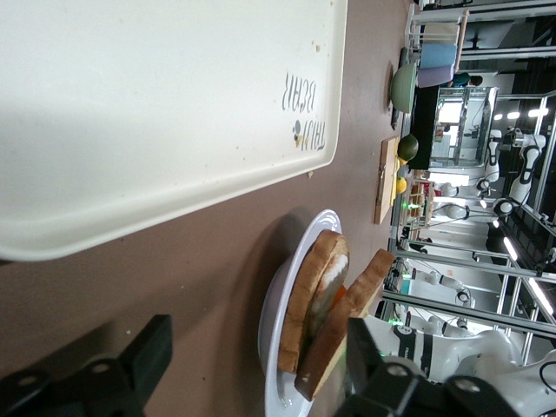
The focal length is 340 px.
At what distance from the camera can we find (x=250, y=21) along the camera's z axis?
215mm

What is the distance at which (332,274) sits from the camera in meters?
0.310

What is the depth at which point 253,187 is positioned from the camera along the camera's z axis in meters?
0.232

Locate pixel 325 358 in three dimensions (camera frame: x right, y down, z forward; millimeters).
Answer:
(33, 107, 246)

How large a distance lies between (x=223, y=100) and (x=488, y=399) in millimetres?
184

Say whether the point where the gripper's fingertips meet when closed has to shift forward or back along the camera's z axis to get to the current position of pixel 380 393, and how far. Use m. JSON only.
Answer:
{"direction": "back", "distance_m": 0.068}

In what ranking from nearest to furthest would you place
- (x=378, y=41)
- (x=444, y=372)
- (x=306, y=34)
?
(x=306, y=34), (x=378, y=41), (x=444, y=372)

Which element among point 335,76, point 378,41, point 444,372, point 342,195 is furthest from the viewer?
point 444,372

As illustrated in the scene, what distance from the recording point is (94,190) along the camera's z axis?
12.8 centimetres

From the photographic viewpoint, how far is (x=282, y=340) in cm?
27.5

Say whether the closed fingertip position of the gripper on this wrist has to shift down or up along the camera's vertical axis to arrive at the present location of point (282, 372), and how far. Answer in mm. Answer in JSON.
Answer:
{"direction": "down", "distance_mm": 73}

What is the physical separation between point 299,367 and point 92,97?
9.50 inches

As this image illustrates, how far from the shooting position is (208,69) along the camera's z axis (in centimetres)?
18.2

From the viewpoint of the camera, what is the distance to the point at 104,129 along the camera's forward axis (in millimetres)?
129

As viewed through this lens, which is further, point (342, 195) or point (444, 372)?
point (444, 372)

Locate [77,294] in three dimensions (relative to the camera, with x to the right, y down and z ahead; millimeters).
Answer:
(-78, 32, 129)

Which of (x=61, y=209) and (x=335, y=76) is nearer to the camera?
(x=61, y=209)

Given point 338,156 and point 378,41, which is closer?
point 338,156

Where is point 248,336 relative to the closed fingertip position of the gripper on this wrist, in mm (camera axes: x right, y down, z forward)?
(-16, 40, 111)

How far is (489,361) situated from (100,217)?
3.116 feet

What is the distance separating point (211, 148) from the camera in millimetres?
194

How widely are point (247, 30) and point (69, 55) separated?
0.128 m

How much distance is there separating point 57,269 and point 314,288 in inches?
8.23

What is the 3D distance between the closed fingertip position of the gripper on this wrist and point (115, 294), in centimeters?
7.0

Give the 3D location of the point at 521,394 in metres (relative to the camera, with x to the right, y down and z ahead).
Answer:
(0.523, 0.396, 0.726)

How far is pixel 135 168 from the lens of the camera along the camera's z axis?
0.475 ft

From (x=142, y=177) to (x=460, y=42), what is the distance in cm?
127.4
